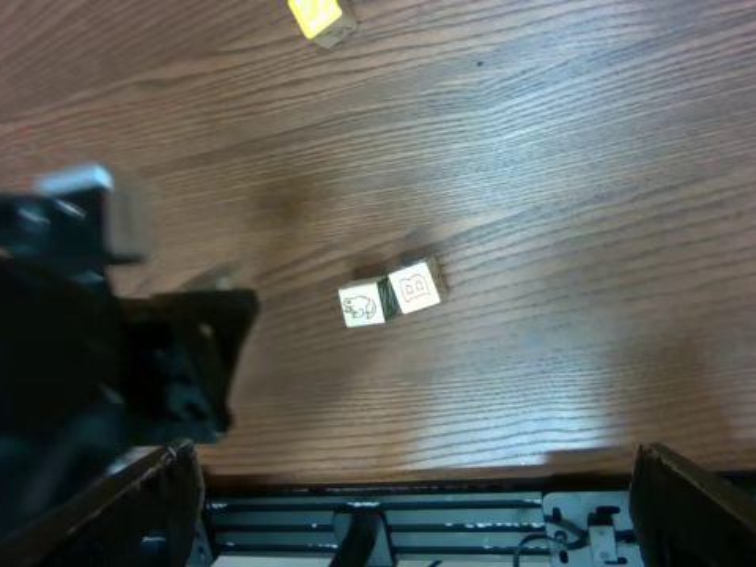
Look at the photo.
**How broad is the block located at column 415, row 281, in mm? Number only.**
34

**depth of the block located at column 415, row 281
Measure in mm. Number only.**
356

